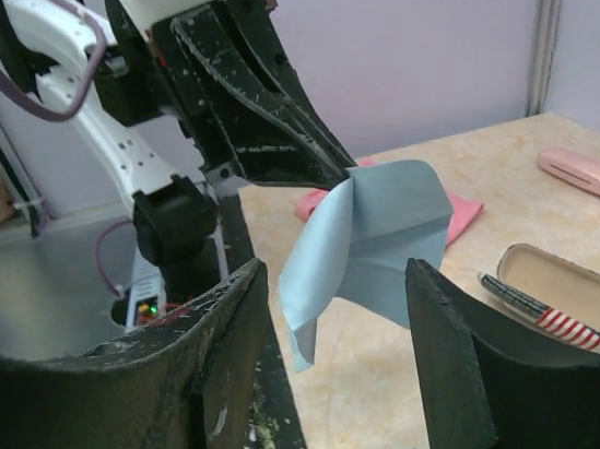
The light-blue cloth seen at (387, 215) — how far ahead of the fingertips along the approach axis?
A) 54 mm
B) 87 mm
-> A
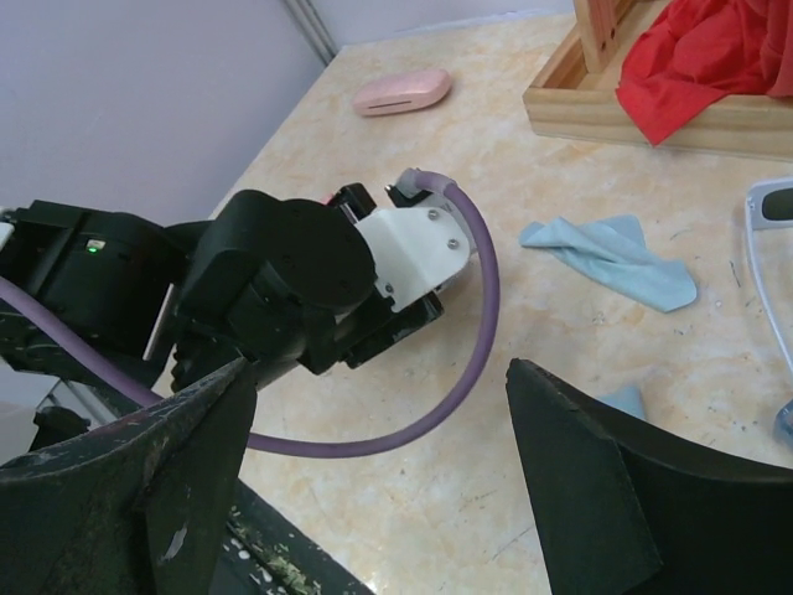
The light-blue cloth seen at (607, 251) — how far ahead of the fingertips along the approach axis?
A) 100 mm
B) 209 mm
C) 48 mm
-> B
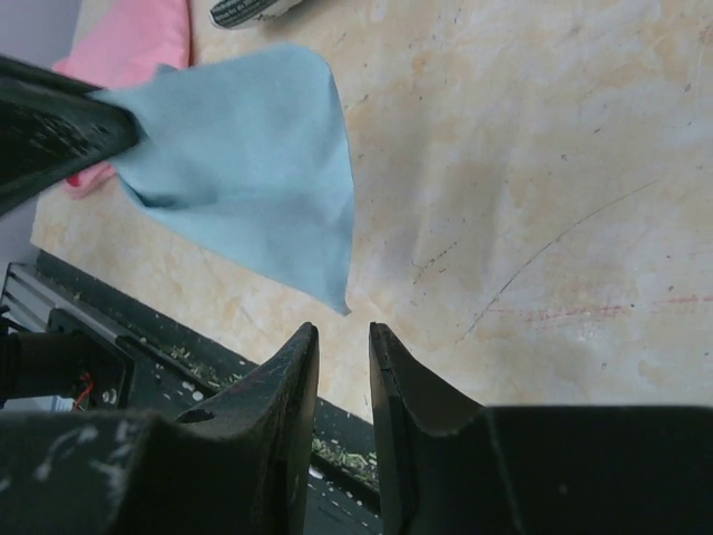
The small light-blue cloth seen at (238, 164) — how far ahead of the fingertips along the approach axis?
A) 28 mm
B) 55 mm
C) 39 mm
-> C
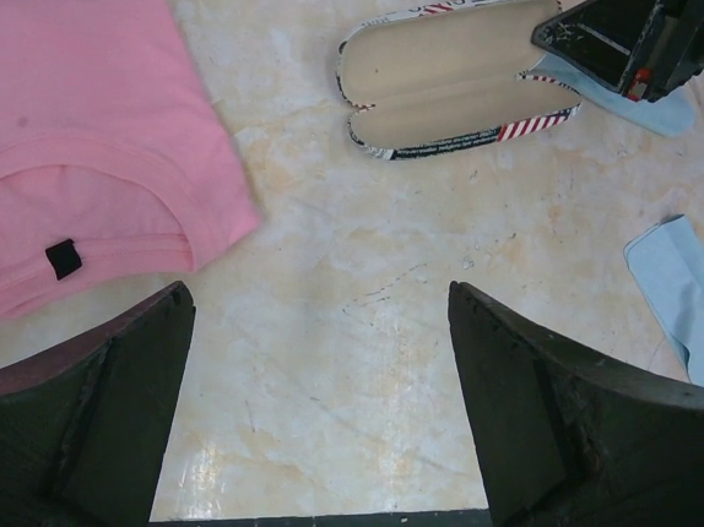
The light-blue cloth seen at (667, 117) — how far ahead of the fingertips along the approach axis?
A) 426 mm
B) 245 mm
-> B
